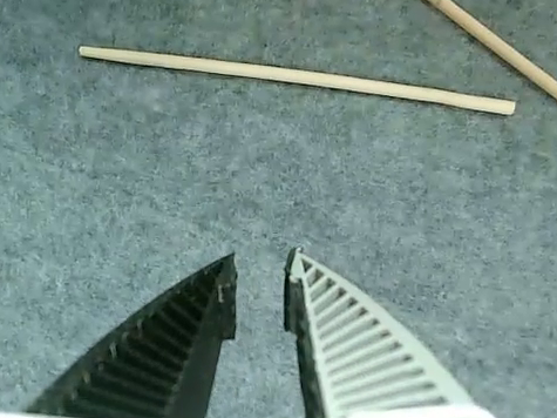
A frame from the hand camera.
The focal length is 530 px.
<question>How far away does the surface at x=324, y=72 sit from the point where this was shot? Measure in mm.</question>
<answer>232</answer>
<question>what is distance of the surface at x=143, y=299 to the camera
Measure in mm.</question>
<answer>239</answer>
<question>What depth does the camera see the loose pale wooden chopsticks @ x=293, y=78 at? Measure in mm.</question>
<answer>233</answer>
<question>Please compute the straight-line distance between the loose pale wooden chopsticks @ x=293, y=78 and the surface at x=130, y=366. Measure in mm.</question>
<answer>167</answer>
